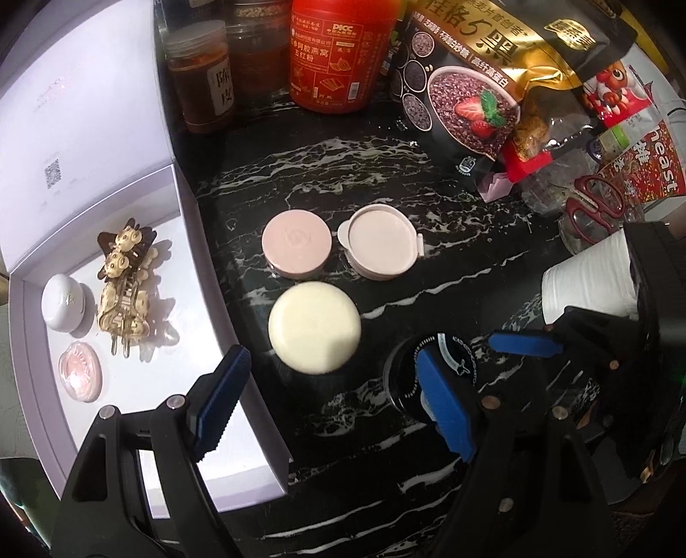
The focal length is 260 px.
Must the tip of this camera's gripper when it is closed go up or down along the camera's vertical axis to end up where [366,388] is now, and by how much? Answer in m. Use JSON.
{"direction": "down", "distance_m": 0.049}

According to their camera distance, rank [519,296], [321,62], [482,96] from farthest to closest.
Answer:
[519,296] > [321,62] > [482,96]

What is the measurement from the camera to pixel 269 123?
245mm

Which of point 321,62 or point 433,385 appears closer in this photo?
point 433,385

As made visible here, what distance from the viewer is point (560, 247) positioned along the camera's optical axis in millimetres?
262

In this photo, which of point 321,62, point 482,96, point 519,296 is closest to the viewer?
point 482,96

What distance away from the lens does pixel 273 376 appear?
0.176 m

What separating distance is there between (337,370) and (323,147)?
0.676ft

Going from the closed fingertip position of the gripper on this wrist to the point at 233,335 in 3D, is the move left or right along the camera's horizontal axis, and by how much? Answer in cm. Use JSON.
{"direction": "left", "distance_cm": 7.0}

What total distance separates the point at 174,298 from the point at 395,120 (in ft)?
0.985

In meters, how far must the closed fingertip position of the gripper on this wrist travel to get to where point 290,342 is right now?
0.025

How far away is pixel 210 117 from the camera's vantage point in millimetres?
212

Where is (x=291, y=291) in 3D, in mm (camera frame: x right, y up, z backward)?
(-25, -9, -148)

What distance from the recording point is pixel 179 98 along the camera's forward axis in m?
0.183

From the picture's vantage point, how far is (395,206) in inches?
9.17

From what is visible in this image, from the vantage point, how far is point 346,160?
0.241 meters

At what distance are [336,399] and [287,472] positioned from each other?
0.216ft

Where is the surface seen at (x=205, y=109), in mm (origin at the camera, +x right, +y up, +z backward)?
(-129, 164, -199)

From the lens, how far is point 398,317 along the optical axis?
0.202 meters

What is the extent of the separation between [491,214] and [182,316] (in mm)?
316

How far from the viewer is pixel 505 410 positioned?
2.53 inches

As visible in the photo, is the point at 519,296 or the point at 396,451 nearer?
the point at 396,451

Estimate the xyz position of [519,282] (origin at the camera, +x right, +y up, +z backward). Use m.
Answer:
(0.196, -0.007, -0.232)

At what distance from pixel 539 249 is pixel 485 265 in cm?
10.8

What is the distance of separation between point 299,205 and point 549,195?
0.288m

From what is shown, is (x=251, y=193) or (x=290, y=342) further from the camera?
(x=251, y=193)

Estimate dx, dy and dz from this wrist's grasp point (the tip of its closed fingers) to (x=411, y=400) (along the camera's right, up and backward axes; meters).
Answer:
(0.050, -0.046, -0.022)
